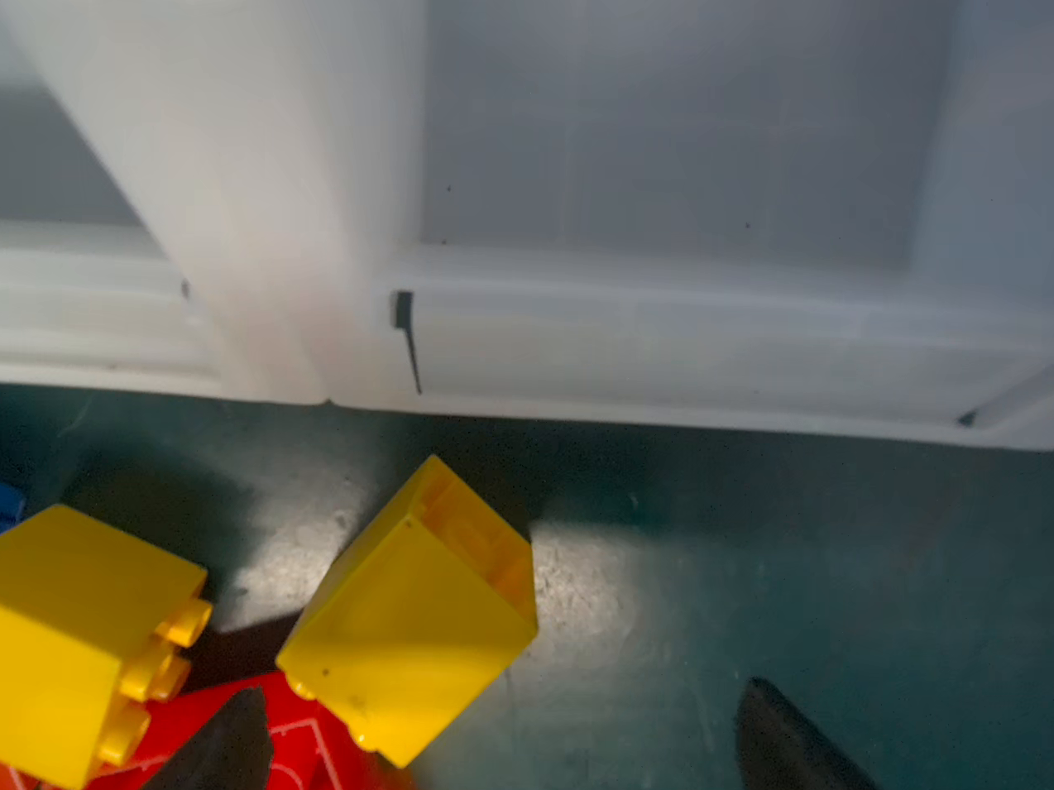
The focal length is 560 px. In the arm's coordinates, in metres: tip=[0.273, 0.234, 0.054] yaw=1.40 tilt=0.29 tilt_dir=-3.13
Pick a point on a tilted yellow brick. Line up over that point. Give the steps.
Tilted yellow brick: at (409, 619)
Going straight down, the gripper lands at: (483, 693)
Error right in the image ≈ -0.014 m
Error up in the image ≈ 0.014 m
Image right, in the arm's axes = (cos(yaw), sin(yaw)) = (cos(1.40), sin(1.40)) = (0.170, 0.985)
Image up, in the arm's axes = (-sin(yaw), cos(yaw)) = (-0.985, 0.170)
Move = error right × image right + error up × image up = -0.014 × (0.170, 0.985) + 0.014 × (-0.985, 0.170) = (-0.016, -0.011) m
Target = tip + move = (0.273, 0.234) + (-0.016, -0.011) = (0.257, 0.223) m
Length of the move = √((-0.016)² + (-0.011)²) = 0.019 m
Already lined up (within 0.02 m)? 0.019 < 0.02, so yes
